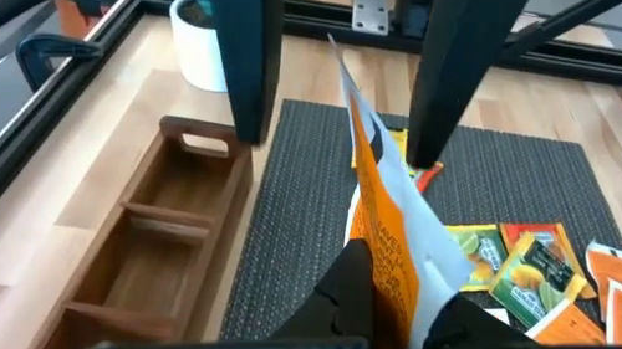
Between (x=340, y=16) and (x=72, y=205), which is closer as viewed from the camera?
(x=72, y=205)

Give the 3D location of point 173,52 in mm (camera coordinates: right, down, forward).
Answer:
(-167, -149, 513)

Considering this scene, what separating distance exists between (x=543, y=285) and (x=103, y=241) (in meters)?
0.34

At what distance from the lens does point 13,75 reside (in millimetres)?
1841

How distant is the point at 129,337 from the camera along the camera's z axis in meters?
0.26

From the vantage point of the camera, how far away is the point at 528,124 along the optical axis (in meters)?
0.47

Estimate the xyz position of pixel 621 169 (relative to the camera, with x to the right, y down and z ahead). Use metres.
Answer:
(0.358, -0.006, 0.434)

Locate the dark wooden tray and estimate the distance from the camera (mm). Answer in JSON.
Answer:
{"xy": [154, 236], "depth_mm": 320}

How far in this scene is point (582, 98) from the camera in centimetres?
52.1

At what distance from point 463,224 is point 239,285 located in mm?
208

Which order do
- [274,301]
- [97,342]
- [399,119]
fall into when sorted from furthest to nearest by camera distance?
1. [399,119]
2. [274,301]
3. [97,342]

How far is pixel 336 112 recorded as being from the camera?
459mm

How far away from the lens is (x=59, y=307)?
25.0 centimetres

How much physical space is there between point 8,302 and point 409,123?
1.088 feet

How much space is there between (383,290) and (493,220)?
1.091ft

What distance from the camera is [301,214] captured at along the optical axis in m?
0.36

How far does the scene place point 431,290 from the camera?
0.07 meters

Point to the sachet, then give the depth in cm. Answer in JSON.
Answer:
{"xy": [389, 267], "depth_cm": 7.8}

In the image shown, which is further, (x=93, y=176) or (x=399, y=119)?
(x=399, y=119)
